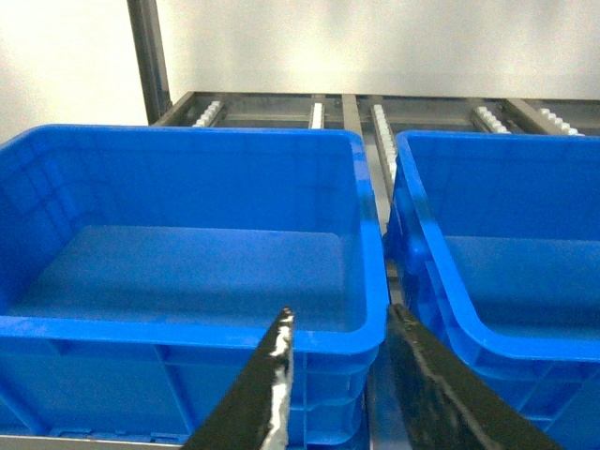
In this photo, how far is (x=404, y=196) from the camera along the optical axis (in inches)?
15.01

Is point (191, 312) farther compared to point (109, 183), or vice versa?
point (109, 183)

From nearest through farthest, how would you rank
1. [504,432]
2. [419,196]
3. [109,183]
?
[504,432]
[419,196]
[109,183]

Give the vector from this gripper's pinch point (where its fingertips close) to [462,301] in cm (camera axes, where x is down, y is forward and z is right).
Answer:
(2.1, 14.5, 9.1)

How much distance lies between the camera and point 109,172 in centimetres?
50.6

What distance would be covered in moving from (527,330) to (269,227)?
34.8cm

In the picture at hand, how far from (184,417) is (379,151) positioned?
2.368 feet

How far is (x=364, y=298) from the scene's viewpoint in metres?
0.263

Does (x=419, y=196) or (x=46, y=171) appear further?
(x=46, y=171)

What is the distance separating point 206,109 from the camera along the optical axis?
1049 millimetres

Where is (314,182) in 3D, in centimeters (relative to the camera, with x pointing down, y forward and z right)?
(-6.7, 49.6, 0.9)

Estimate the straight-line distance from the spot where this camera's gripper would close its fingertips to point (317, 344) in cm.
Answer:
12.4

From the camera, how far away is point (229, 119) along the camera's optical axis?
3.470ft

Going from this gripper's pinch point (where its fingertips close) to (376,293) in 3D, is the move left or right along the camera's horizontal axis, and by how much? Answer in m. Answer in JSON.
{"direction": "right", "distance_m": 0.037}

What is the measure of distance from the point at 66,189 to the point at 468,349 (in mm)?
527

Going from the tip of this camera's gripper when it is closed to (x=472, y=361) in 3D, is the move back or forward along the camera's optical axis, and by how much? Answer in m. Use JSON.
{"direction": "forward", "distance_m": 0.131}

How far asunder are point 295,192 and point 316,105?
1.952ft

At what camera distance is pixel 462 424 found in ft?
0.211

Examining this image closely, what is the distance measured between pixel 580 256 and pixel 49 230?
2.355 feet

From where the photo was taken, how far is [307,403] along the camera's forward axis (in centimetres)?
26.4

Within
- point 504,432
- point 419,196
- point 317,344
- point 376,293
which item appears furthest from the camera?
point 419,196

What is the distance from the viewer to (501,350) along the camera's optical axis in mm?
213

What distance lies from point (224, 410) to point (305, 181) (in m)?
0.443

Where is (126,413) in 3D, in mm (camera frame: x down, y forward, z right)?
(137, 287, -138)

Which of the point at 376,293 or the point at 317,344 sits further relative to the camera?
the point at 376,293

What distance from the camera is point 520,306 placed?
18.12 inches

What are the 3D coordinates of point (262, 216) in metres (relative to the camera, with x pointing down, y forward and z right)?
(-0.025, 0.535, -0.064)
